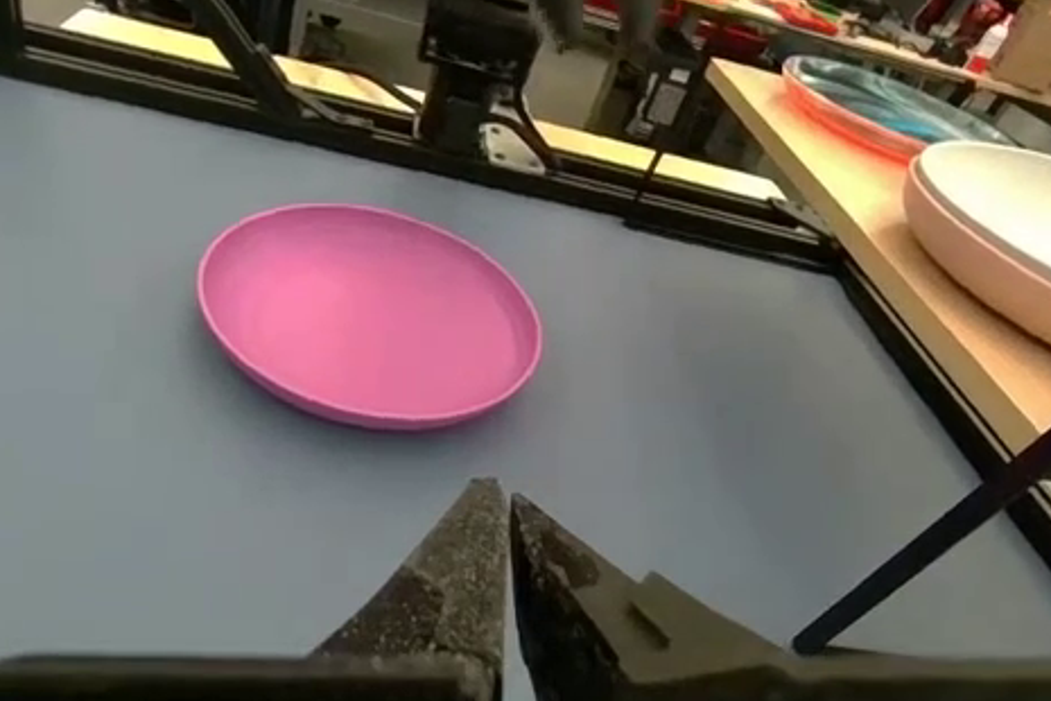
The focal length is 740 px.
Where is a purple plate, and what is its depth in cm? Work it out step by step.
Location: (369, 313)
Opposite edges: (196, 288), (544, 346)
Span in pixels = sqrt((544 - 196)^2 + (346 - 288)^2) = 353 px
True span: about 19.3 cm
Depth = focal length * true span / span in pixels = 740 * 19.3 / 353 = 40.5 cm
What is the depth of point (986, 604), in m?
0.380
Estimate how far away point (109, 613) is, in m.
0.263
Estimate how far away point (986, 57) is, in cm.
267.0
